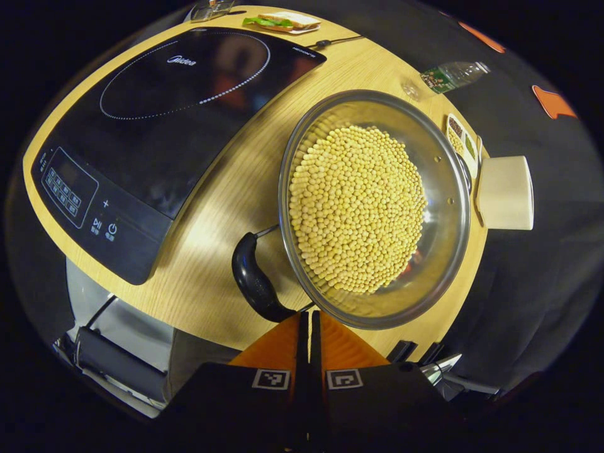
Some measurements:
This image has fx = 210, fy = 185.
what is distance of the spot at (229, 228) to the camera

188 mm.

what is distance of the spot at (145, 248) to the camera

114 mm.

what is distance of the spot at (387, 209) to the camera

226 mm.

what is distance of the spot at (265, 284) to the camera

128 mm.

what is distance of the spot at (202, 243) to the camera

177 mm.

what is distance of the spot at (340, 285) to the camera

204 mm.

